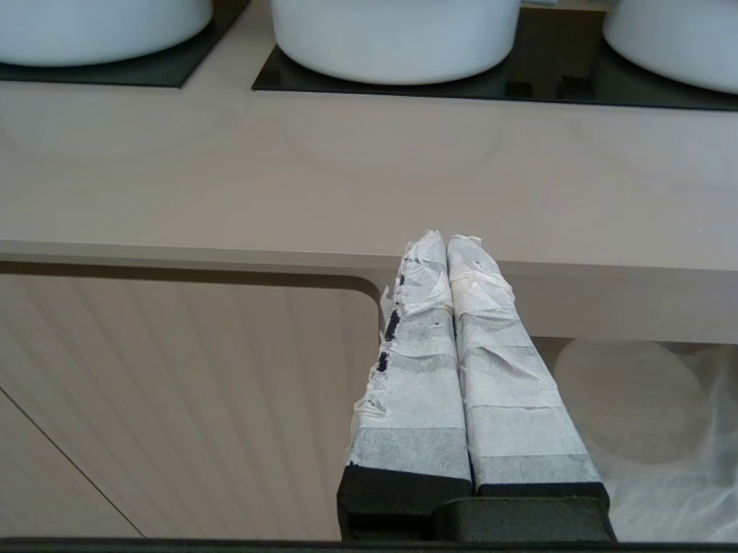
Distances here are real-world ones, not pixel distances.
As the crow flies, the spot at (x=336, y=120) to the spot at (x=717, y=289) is 15.1 inches.
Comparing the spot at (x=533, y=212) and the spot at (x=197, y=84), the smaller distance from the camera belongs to the spot at (x=533, y=212).
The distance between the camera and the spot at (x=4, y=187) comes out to 17.9 inches.
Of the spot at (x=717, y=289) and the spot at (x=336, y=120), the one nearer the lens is the spot at (x=717, y=289).
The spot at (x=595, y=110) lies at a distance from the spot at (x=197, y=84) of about 17.7 inches.
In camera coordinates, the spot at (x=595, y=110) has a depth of 21.5 inches.
